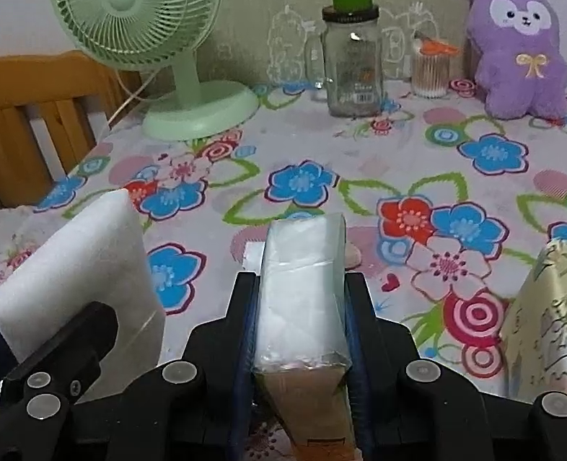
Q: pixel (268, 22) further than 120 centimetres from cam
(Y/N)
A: N
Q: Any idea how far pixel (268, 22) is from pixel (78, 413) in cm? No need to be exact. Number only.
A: 67
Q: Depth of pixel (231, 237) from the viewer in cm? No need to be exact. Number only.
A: 41
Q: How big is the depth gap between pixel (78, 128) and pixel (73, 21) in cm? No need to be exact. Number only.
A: 33
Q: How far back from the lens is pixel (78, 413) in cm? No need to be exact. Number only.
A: 7
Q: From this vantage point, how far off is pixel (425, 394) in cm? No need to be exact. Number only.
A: 7
